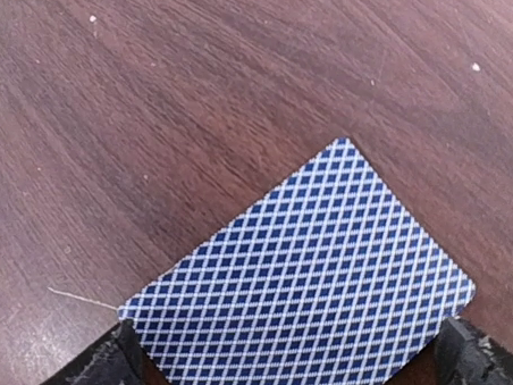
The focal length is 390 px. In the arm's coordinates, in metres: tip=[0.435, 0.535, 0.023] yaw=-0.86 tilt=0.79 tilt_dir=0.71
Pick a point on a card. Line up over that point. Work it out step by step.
Card: pixel (309, 300)
Going straight down, the gripper lands at: (292, 346)
Offset right in the image ~ 0.005 m
Offset up in the image ~ 0.012 m
Image right, in the arm's axes = (cos(yaw), sin(yaw)) = (cos(-0.86), sin(-0.86)) = (0.652, -0.758)
Image up, in the arm's axes = (-sin(yaw), cos(yaw)) = (0.758, 0.652)
Move = offset right * image right + offset up * image up = 0.005 * (0.652, -0.758) + 0.012 * (0.758, 0.652) = (0.012, 0.004) m
Target = tip + move = (0.435, 0.535) + (0.012, 0.004) = (0.447, 0.539) m
Length of the move = sqrt(0.012**2 + 0.004**2) = 0.013 m
Already lined up (within 0.02 m)? 0.013 < 0.02, so yes
